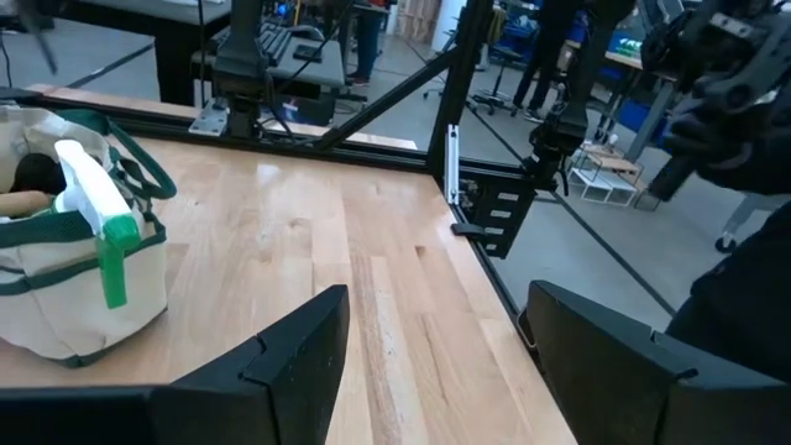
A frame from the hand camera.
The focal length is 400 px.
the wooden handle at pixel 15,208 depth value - 27.5 cm
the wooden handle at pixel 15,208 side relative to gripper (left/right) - left
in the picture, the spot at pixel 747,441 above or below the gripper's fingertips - below
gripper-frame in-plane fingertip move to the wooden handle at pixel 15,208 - 27.7 cm left, 2.6 cm down
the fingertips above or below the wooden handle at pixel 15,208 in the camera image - below
